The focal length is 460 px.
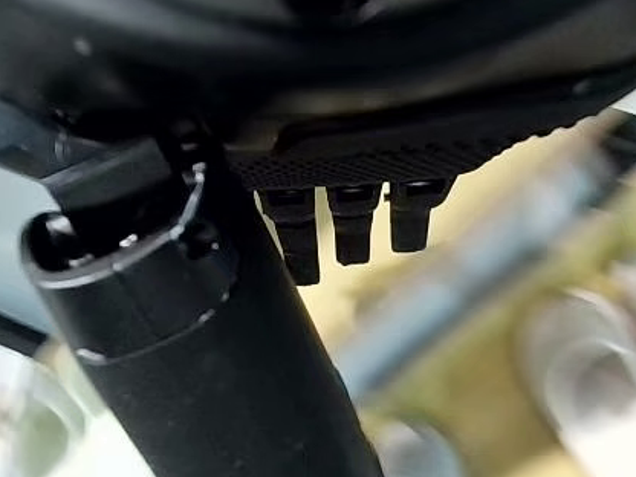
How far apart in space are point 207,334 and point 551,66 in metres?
0.05

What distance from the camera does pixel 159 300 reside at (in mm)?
52

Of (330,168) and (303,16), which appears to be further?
(330,168)

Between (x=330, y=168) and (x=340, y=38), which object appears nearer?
(x=340, y=38)

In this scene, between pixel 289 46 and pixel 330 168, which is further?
pixel 330 168

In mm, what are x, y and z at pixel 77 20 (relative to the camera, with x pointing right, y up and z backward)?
(-22, 19, -44)

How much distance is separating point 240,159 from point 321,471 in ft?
0.16

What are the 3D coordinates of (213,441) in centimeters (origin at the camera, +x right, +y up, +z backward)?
(-1.4, -2.7, -5.9)

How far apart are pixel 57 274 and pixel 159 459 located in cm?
2.8

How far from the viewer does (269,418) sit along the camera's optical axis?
60 mm

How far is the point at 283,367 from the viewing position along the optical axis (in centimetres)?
6.1

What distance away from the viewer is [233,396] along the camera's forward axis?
2.26 inches

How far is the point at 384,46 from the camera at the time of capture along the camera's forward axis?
0.161 ft

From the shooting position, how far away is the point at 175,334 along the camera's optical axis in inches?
2.09

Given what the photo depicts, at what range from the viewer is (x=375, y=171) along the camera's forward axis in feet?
0.24

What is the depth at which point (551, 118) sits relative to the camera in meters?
0.06

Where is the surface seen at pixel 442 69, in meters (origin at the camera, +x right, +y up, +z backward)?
(0.013, 0.017, -0.051)

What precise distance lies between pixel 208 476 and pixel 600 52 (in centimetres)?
7.0

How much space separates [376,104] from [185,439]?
48 mm

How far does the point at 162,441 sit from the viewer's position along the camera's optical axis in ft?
0.19

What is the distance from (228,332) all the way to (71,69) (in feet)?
0.10
